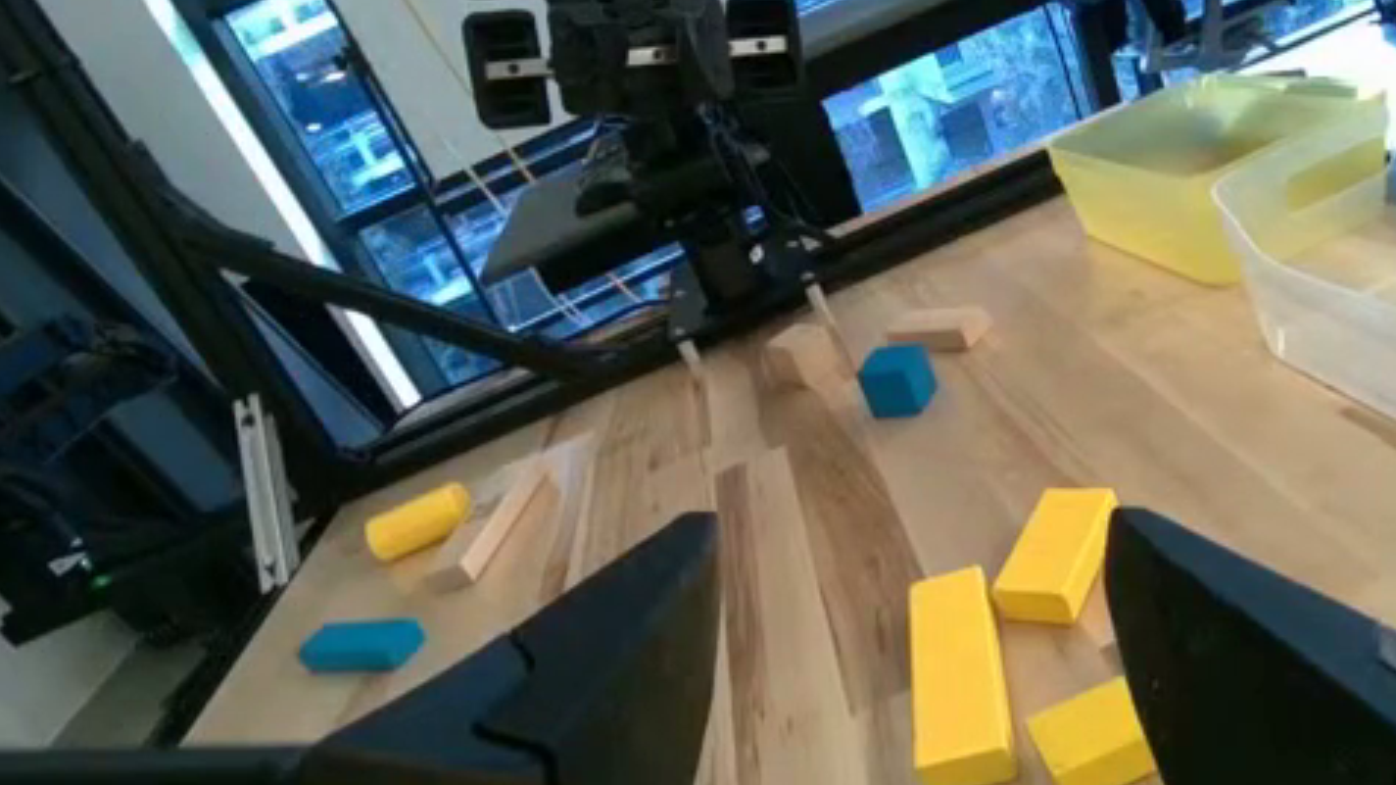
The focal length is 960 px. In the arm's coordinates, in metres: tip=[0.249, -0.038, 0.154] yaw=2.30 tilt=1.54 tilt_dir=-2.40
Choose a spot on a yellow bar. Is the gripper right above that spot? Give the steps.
Yellow bar: pixel (965, 715)
Where the gripper would land: below the picture
Error right in the picture ≈ -0.026 m
Error up in the picture ≈ 0.144 m
Picture right, in the arm's axes = (cos(yaw), sin(yaw)) = (cos(2.30), sin(2.30)) = (-0.666, 0.746)
Picture up, in the arm's axes = (-sin(yaw), cos(yaw)) = (-0.746, -0.666)
Move = error right × picture right + error up × picture up = -0.026 × (-0.666, 0.746) + 0.144 × (-0.746, -0.666) = (-0.090, -0.115) m
Goal = tip + move = (0.249, -0.038) + (-0.090, -0.115) = (0.159, -0.153) m
Length of the move = √((-0.090)² + (-0.115)²) = 0.146 m
Lined up (within 0.02 m)? 0.146 ≥ 0.02, so no
